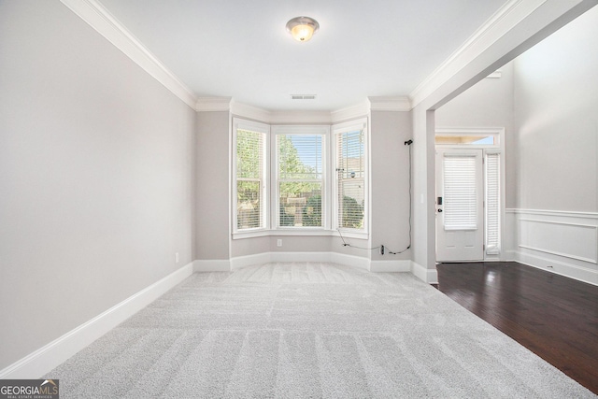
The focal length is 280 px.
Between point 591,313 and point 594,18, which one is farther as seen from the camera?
point 594,18

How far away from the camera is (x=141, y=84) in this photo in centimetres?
286

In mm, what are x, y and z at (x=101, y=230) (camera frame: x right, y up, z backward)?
(-1646, -257, -2295)

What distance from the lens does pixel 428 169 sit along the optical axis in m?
3.75

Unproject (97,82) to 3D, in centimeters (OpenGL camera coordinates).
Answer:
(-164, 95, -224)

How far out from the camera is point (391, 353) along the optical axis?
2.00 m

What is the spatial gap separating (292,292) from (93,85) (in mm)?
2787

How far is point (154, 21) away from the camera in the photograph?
2.37 meters

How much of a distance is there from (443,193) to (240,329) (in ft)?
13.6

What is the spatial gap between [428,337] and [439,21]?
2.66 metres

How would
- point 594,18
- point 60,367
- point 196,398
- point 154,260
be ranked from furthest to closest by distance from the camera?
point 594,18, point 154,260, point 60,367, point 196,398

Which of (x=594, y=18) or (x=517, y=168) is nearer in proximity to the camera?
(x=594, y=18)

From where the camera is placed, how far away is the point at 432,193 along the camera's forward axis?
3.73 meters

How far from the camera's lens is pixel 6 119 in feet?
5.10

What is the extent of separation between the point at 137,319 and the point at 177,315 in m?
0.36

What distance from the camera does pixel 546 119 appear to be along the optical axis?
14.4 ft

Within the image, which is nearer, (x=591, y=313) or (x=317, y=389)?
(x=317, y=389)

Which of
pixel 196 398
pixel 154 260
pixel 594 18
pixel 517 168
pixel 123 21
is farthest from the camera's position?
pixel 517 168

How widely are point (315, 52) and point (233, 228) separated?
276cm

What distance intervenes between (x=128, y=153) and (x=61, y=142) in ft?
2.40

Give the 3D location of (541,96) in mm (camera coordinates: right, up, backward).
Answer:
(3932, 1667, -4469)

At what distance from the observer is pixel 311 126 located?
483cm

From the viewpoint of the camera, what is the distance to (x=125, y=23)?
2.40 m
